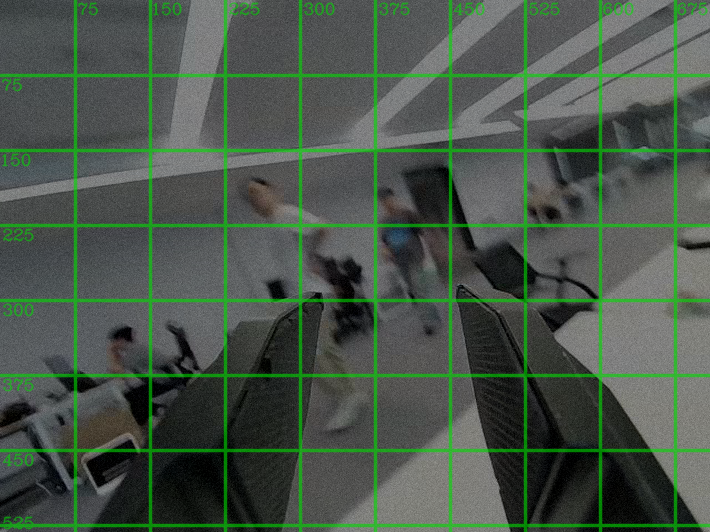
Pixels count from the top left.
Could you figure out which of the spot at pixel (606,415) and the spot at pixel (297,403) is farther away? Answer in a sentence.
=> Seen from the camera, of the spot at pixel (606,415) and the spot at pixel (297,403) the further one is the spot at pixel (297,403).
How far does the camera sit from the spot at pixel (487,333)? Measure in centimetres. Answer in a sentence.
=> Looking through the camera, the spot at pixel (487,333) is about 7.6 centimetres away.
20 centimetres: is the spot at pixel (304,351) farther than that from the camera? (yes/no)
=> No.
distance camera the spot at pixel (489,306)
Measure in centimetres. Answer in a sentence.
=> The image puts the spot at pixel (489,306) at a depth of 7.8 centimetres.
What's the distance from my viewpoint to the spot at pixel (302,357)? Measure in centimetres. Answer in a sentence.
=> Measured from the camera, the spot at pixel (302,357) is 8.4 centimetres away.
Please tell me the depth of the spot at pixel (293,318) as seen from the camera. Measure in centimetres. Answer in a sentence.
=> Looking through the camera, the spot at pixel (293,318) is about 7.9 centimetres away.
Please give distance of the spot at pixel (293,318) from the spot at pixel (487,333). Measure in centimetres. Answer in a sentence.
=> Taking depth into account, the spot at pixel (293,318) and the spot at pixel (487,333) are 4.5 centimetres apart.
